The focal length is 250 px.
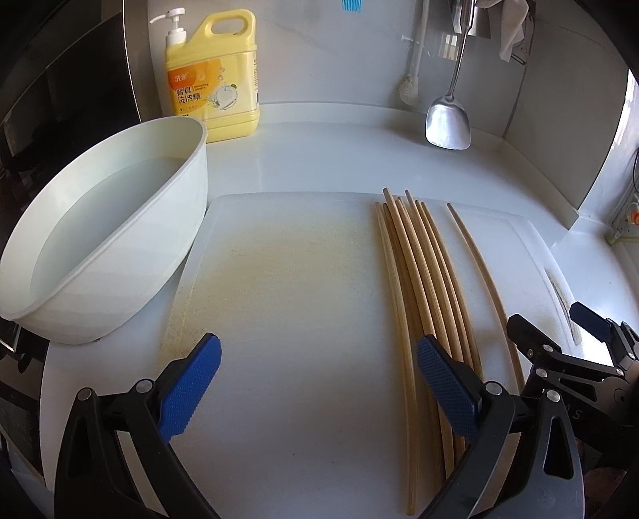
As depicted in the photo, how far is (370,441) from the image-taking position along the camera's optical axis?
10.4cm

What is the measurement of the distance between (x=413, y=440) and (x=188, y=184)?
21.4 centimetres

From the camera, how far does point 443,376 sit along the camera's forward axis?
81 mm

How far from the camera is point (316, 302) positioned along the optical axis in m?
0.156

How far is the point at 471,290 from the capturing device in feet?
0.544

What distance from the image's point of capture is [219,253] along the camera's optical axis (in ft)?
0.586

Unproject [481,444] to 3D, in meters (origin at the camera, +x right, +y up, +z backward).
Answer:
(0.043, -0.047, -0.041)

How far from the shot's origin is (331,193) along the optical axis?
230 millimetres

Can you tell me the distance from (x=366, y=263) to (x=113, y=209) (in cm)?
27.0

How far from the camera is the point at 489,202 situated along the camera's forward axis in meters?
0.267

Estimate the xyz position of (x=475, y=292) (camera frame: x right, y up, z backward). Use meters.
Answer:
(0.123, -0.020, -0.165)

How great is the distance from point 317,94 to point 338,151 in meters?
0.161

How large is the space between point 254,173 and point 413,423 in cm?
28.3

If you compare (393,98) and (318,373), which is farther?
(393,98)

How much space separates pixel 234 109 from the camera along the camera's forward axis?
0.971 ft

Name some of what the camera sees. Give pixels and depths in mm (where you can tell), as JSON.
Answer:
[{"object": "white water-filled basin", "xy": [100, 240]}, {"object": "white plastic cutting board", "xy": [288, 288], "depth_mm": 162}, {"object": "yellow detergent bottle", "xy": [216, 80], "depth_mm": 249}]

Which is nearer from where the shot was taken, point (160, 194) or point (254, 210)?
point (160, 194)

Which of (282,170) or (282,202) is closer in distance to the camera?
(282,202)
